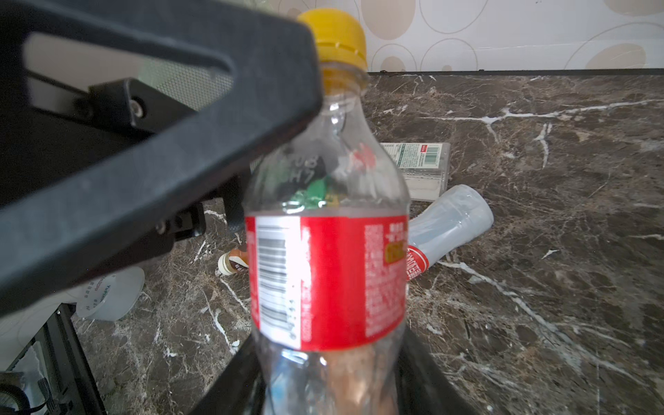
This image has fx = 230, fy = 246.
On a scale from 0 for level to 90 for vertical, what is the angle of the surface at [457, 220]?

approximately 25 deg

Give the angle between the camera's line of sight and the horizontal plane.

approximately 53 deg

